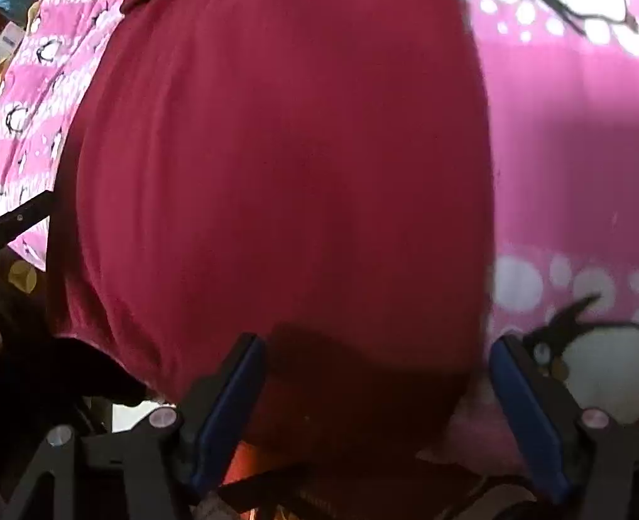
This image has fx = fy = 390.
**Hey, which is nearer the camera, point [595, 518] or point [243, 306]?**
I'd say point [595, 518].

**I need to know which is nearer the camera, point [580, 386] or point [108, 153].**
Should be point [580, 386].

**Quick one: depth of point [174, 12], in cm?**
Close to 25.0 centimeters.

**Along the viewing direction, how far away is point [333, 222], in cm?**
13.8 centimeters, roughly.

